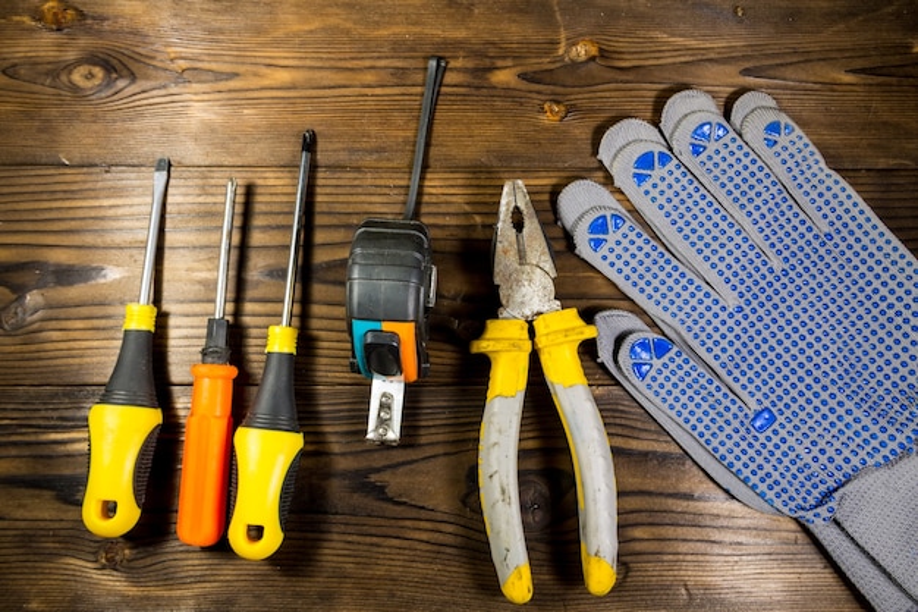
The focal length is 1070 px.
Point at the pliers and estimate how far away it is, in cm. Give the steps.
Position in the image: (568, 395)
Opposite edges: (515, 181), (530, 598)
Size in pixels = sqrt((530 - 515)^2 + (598 - 181)^2) = 417 px
Actual size ≈ 20.0 cm
Distance = focal length * actual size / size in pixels = 1070 * 20.0 / 417 = 51.3 cm
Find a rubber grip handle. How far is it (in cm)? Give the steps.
Position in the image: (503, 454)
Opposite edges: (500, 322), (512, 600)
Size in pixels = sqrt((512 - 500)^2 + (600 - 322)^2) = 278 px
Actual size ≈ 13.2 cm
Distance = focal length * actual size / size in pixels = 1070 * 13.2 / 278 = 50.8 cm
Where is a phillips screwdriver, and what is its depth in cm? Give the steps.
Position in the image: (272, 424)
Opposite edges: (251, 556), (310, 131)
Size in pixels = sqrt((310 - 251)^2 + (556 - 131)^2) = 429 px
Actual size ≈ 20.3 cm
Distance = focal length * actual size / size in pixels = 1070 * 20.3 / 429 = 50.6 cm
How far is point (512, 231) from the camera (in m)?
0.53
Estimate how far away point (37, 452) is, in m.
0.55
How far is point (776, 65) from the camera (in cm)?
58.1
